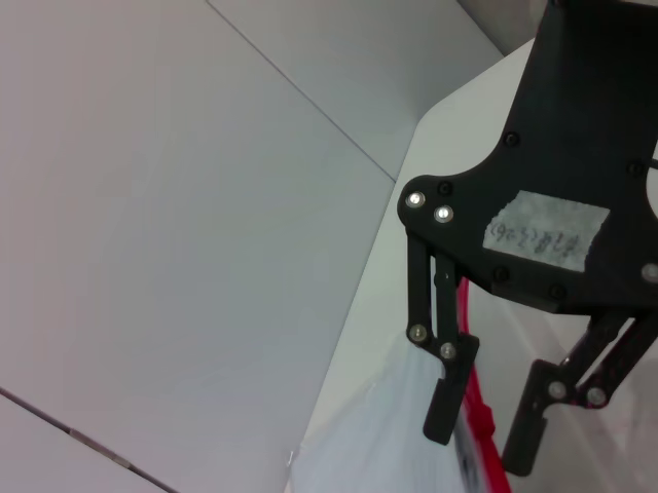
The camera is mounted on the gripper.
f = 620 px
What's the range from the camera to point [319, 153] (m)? Approximately 0.605 m.
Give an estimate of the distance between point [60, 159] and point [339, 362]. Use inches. I get 10.7 in.
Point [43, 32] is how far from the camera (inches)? Estimated at 17.9 in.
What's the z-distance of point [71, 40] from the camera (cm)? Maybe 46.8 cm.
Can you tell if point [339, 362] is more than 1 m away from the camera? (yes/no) No.
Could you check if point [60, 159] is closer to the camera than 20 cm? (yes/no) No.
